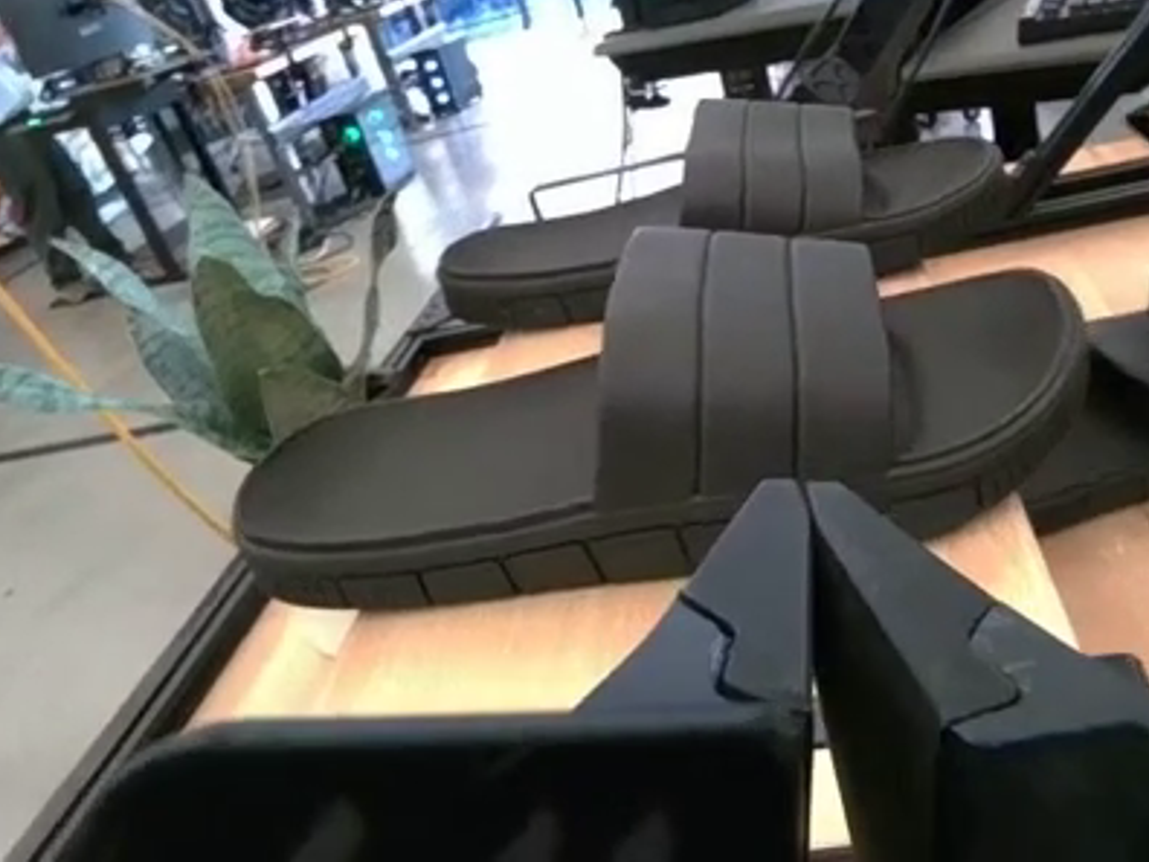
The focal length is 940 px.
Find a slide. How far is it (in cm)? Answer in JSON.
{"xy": [781, 178], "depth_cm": 39.8}
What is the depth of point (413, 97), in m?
5.01
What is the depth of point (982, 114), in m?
1.06
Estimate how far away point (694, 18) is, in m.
1.23
